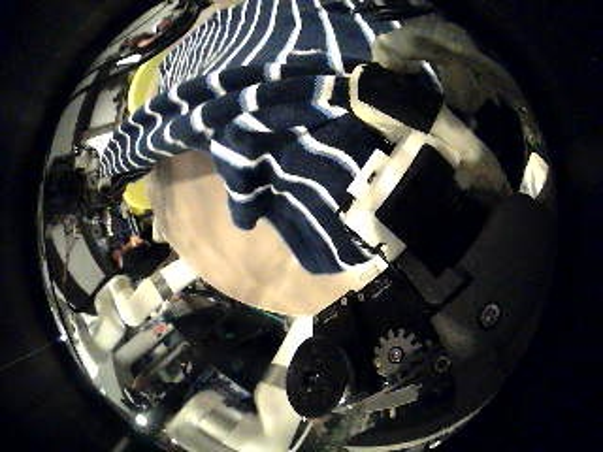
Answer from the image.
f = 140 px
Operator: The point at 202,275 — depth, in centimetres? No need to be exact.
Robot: roughly 29 centimetres
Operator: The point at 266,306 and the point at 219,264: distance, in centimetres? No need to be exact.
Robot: roughly 11 centimetres
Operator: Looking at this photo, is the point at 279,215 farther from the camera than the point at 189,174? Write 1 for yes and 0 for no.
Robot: 0
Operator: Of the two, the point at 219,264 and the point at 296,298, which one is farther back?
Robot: the point at 219,264
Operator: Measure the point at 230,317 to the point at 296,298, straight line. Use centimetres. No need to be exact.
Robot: roughly 32 centimetres
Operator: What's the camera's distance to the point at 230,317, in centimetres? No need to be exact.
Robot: roughly 35 centimetres
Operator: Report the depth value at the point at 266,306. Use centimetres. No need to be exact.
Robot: roughly 22 centimetres
